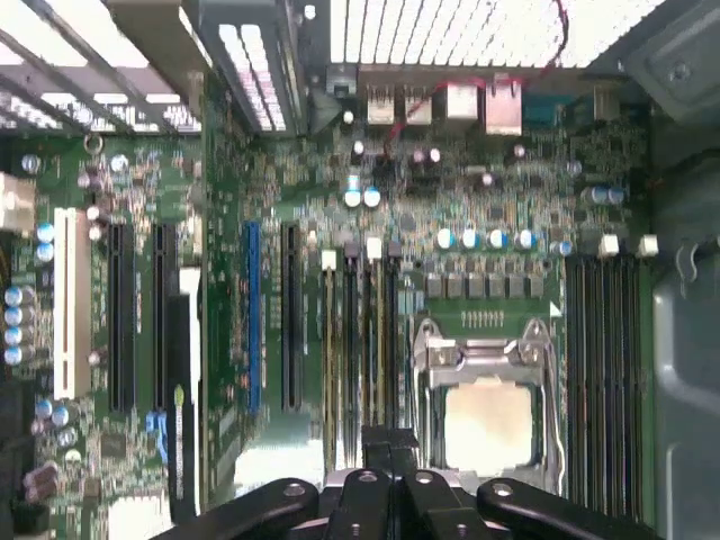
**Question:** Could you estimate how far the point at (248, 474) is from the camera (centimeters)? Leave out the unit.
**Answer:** 21.7

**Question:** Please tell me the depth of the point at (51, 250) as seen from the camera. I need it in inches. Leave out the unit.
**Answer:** 8.1

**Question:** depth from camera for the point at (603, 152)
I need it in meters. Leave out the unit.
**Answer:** 0.231

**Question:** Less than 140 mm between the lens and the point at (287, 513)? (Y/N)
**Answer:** Y

